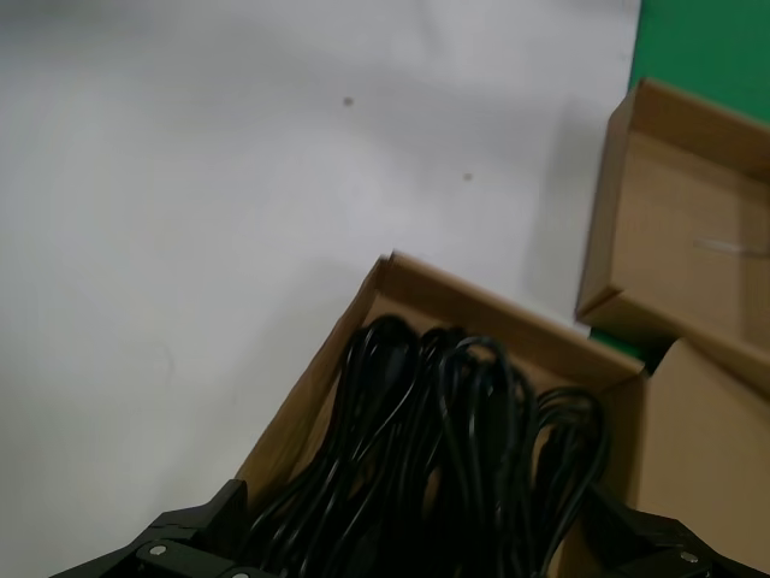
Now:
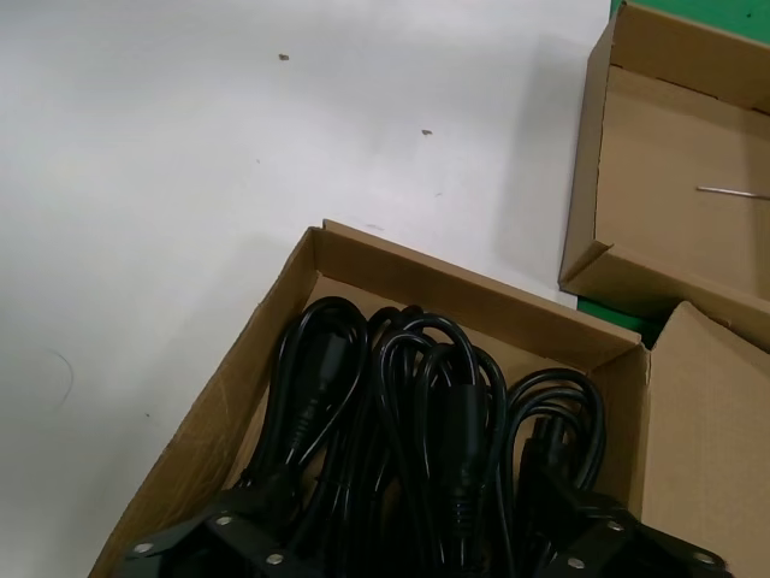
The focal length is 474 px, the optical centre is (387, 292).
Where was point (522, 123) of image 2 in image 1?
[550, 174]
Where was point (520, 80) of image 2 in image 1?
[549, 135]
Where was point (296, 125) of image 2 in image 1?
[358, 163]
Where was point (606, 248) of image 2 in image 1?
[619, 292]
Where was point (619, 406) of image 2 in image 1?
[622, 421]
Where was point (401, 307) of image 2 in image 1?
[447, 327]
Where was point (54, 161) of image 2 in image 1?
[156, 181]
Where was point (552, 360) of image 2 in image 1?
[569, 379]
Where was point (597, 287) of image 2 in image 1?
[608, 321]
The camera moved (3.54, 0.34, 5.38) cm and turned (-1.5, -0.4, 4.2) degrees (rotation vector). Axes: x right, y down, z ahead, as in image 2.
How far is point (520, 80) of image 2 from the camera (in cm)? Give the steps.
In image 1: (549, 135)
Lens distortion: small
With the camera's turn undone = (549, 135) rotated by (1.5, 0.4, -4.2) degrees = (542, 109)
Parallax in y = 109 - 80 = 29 px
Pixels from centre = 109 - 292 = -183 px
Depth = (focal length * move down - pixels from centre * move ahead) / parallax = (474 * 0.34 - (-183) * 5.38) / 29 = (161.16 - (-984.54)) / 29 = 1145.7 / 29 = 39.5 cm
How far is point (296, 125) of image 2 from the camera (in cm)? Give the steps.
In image 1: (358, 163)
Lens distortion: small
With the camera's turn undone = (358, 163) rotated by (1.5, 0.4, -4.2) degrees = (351, 152)
Parallax in x = 351 - 296 = 55 px
Pixels from centre = 351 - 387 = -36 px
Depth = (focal length * move right - pixels from centre * move ahead) / parallax = (474 * 3.54 - (-36) * 5.38) / 55 = (1677.96 - (-193.68)) / 55 = 1871.64 / 55 = 34.0 cm
